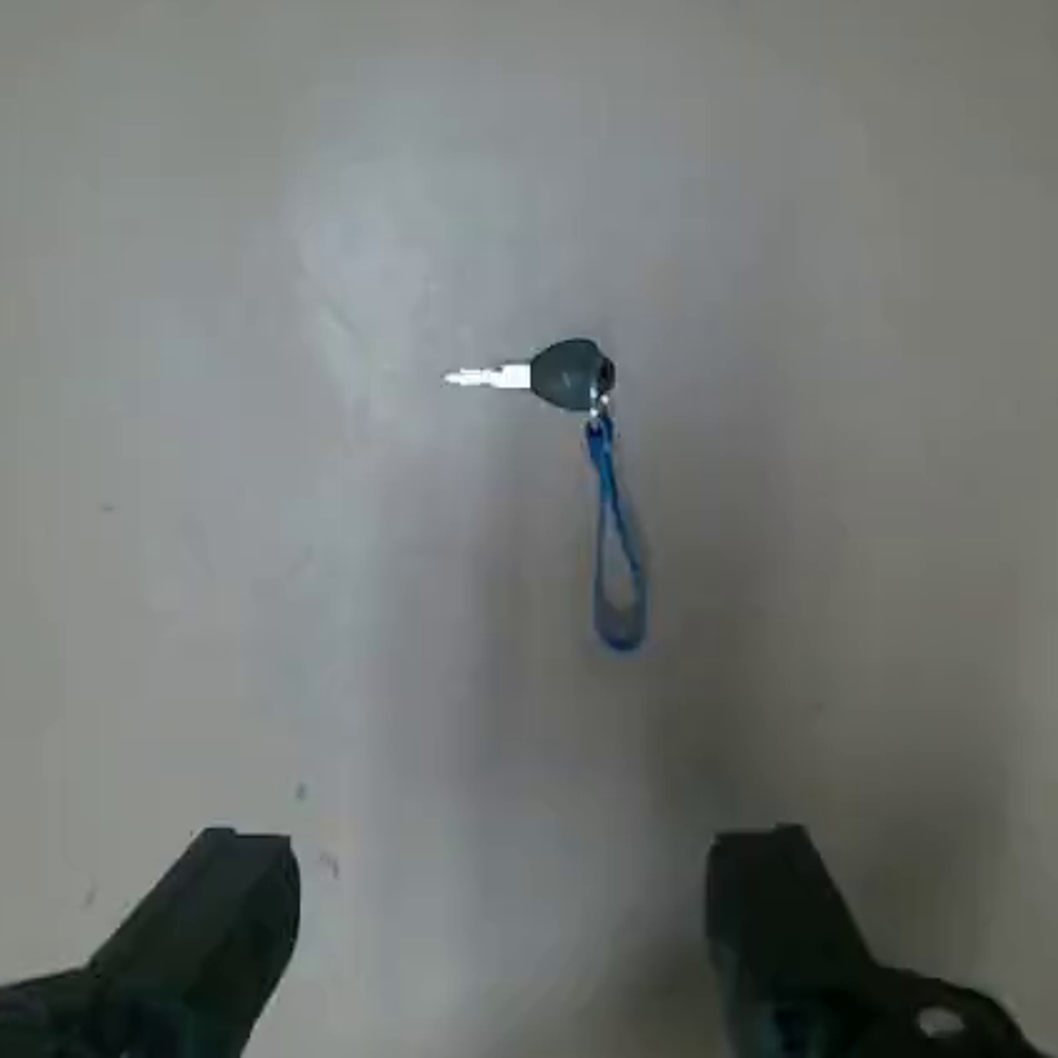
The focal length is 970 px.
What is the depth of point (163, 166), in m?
0.36
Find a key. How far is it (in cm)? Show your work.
Pixel: (569, 373)
Opposite edges: (448, 375), (614, 375)
Size in pixels = 614 − 448 = 166 px
Actual size ≈ 6.5 cm
Depth = focal length × actual size ÷ size in pixels = 970 × 6.5 ÷ 166 = 38.0 cm
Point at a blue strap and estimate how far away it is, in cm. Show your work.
Pixel: (619, 624)
Opposite edges: (612, 420), (622, 650)
Size in pixels = √((622 − 612)² + (650 − 420)²) = 230 px
Actual size ≈ 9.4 cm
Depth = focal length × actual size ÷ size in pixels = 970 × 9.4 ÷ 230 = 39.6 cm
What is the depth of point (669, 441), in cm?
38.9
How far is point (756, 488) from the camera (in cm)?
39.4
